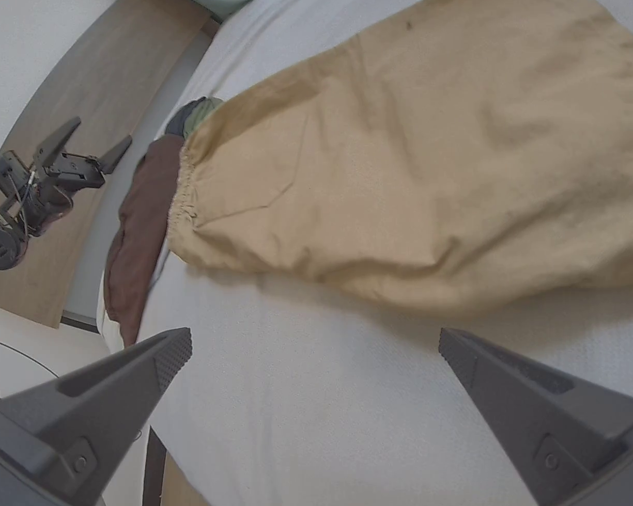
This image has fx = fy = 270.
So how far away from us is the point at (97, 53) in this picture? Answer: about 63.3 centimeters
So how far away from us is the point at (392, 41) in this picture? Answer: about 17.7 centimeters
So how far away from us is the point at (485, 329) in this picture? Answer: about 11.6 centimeters
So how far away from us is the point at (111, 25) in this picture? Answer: about 63.9 centimeters
